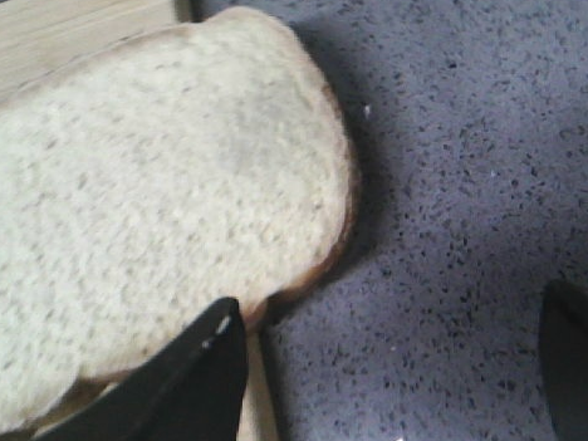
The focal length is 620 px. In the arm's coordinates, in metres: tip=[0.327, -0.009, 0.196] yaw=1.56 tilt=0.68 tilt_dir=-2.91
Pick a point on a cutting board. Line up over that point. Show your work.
Cutting board: at (64, 21)
Spot straight below the gripper: (453, 347)
Gap right in the image ≈ -0.145 m
Gap up in the image ≈ 0.125 m
Image right, in the arm's axes = (cos(yaw), sin(yaw)) = (cos(1.56), sin(1.56)) = (0.011, 1.000)
Image up, in the arm's axes = (-sin(yaw), cos(yaw)) = (-1.000, 0.011)
Move = gap right × image right + gap up × image up = -0.145 × (0.011, 1.000) + 0.125 × (-1.000, 0.011) = (-0.127, -0.144) m
Goal = tip + move = (0.327, -0.009) + (-0.127, -0.144) = (0.200, -0.153) m
Length of the move = √((-0.127)² + (-0.144)²) = 0.192 m
Lined up before moving (within 0.02 m)? 0.192 ≥ 0.02, so no
